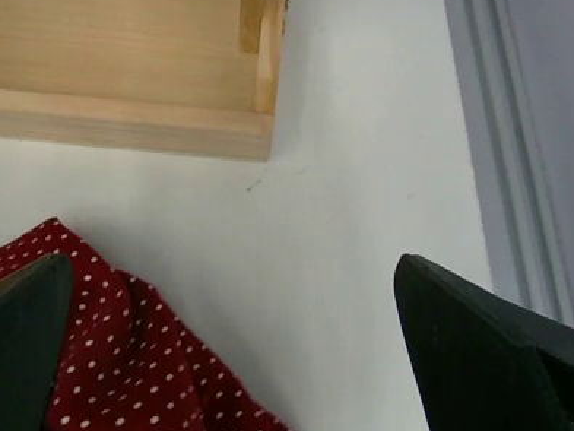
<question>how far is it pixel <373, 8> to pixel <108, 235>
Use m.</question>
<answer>0.297 m</answer>
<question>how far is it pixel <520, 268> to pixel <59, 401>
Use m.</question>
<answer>0.349 m</answer>
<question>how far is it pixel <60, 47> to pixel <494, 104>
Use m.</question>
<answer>0.370 m</answer>
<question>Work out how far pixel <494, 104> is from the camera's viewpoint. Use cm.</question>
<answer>50.1 cm</answer>
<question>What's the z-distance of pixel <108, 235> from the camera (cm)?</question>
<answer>41.6 cm</answer>
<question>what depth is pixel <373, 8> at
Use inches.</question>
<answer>19.7 in</answer>
